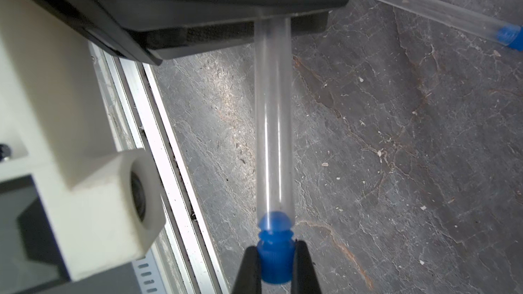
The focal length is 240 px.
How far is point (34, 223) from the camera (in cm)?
6.4
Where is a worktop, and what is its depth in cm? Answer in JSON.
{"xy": [451, 181], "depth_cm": 22.7}
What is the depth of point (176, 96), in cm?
28.8
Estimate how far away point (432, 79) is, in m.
0.223
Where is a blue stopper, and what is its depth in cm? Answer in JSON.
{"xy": [276, 267], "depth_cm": 8.3}
